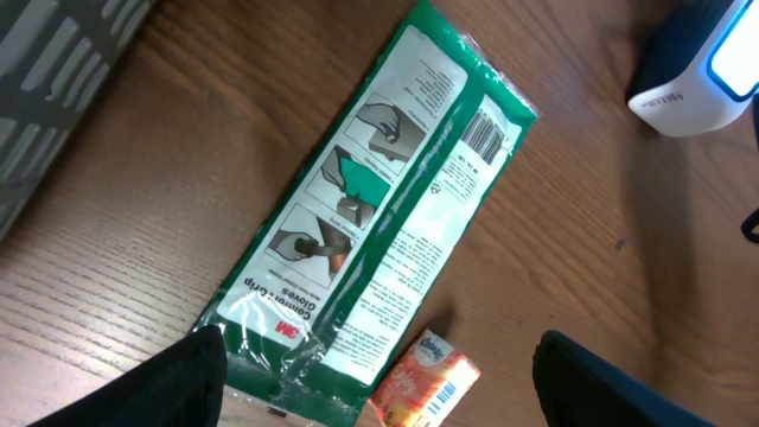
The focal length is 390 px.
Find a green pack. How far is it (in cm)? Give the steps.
Position in the image: (325, 288)
Edge pixels: (258, 397), (485, 58)
Apparent size = sqrt((485 - 258)^2 + (397 - 58)^2) = 408 px
Real size: about 30.3 cm
Distance = focal length * real size / apparent size = 390 * 30.3 / 408 = 29.0 cm
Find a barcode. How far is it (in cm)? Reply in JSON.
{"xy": [483, 136], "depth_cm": 30.7}
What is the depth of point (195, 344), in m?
0.082
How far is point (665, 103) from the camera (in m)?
0.361
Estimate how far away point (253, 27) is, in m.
0.249
